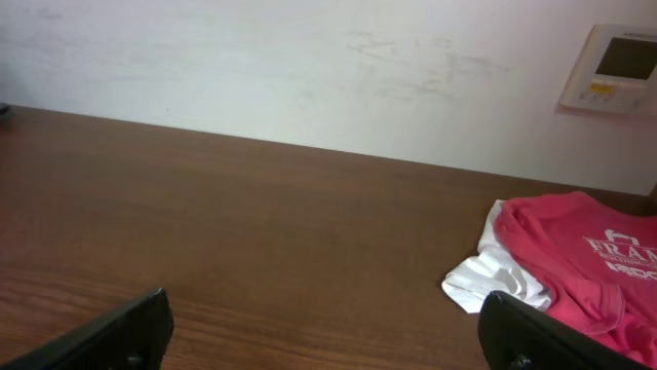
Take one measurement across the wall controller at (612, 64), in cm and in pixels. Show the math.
True span ~ 13.0 cm
Endpoints: (608, 111), (616, 25)
Span in pixels = sqrt((616 - 608)**2 + (111 - 25)**2) = 86 px
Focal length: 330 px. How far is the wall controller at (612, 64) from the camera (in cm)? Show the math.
Distance from the camera = focal length * true span / span in pixels = 330 * 13.0 / 86 = 49.9 cm
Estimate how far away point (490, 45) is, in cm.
51.9
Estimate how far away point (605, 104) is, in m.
0.536
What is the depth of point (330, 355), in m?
0.267
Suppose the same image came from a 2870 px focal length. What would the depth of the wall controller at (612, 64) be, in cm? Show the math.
Distance from the camera = focal length * true span / span in pixels = 2870 * 13.0 / 86 = 433.8 cm
